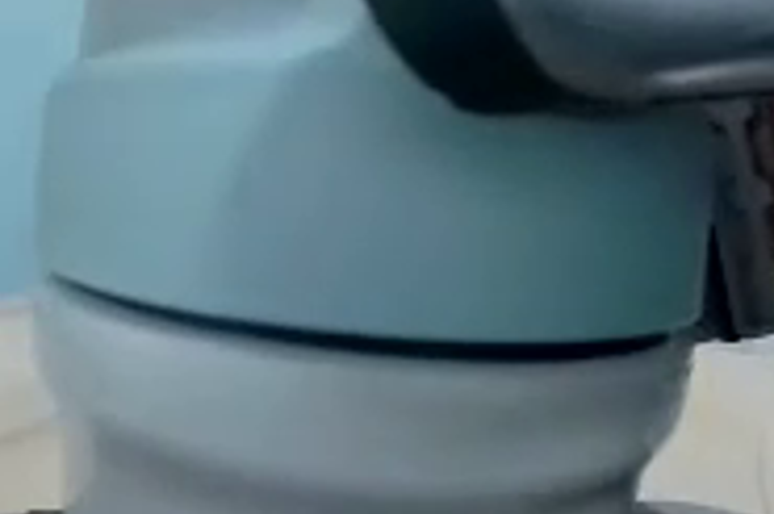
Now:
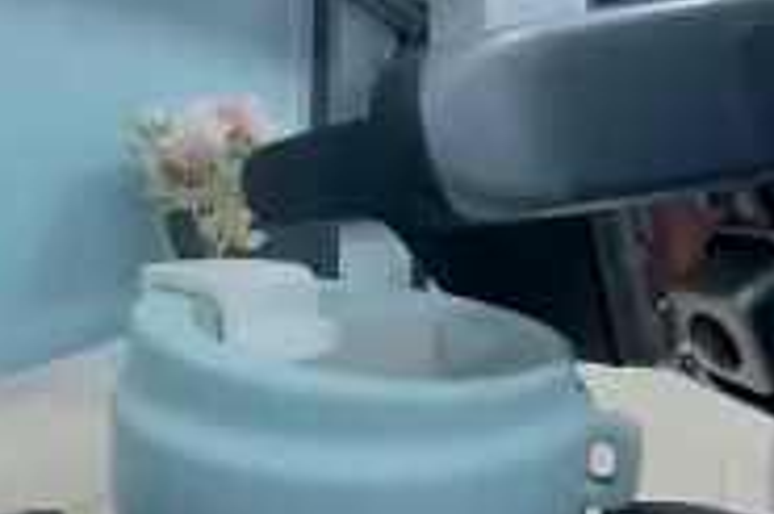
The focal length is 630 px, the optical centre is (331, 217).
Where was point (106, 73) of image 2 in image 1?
hidden
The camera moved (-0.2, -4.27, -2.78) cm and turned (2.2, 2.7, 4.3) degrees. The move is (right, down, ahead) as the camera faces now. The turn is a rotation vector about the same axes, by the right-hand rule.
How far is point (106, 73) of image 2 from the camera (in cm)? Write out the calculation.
Match in image 1: hidden, so can't triangulate
Depth ~ 124.8 cm
